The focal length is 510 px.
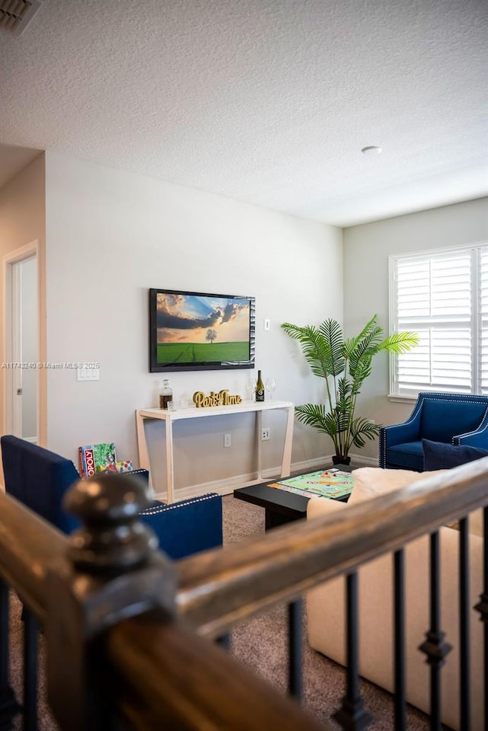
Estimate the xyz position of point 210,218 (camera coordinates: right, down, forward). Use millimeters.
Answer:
(-317, -1379, 4746)

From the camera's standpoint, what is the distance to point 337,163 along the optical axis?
13.1 feet

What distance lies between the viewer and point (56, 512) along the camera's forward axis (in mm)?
2088

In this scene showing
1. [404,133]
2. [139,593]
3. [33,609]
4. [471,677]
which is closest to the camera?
[139,593]

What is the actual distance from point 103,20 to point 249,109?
1049 mm

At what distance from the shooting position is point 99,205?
158 inches

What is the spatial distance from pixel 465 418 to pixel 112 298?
3.24m

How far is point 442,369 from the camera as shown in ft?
17.3

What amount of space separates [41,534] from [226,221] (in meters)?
4.58

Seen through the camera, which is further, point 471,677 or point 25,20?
point 25,20

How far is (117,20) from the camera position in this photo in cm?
222

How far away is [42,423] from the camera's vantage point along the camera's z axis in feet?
12.5

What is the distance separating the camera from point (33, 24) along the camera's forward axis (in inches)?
88.9

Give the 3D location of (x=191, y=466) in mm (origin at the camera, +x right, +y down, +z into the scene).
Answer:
(-475, 918, 4617)

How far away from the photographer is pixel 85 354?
3.92 meters

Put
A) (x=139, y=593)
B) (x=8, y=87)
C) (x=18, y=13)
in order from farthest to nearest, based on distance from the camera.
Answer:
(x=8, y=87) > (x=18, y=13) > (x=139, y=593)

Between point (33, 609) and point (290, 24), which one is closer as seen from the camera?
point (33, 609)

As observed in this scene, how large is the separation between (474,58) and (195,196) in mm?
2630

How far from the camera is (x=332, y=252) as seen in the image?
6.02 meters

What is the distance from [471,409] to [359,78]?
3.01 m

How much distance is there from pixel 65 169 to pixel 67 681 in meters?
3.96

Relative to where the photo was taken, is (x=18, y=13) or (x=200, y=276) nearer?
(x=18, y=13)

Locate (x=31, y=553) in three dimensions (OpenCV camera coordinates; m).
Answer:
(-0.23, 0.20, 0.55)
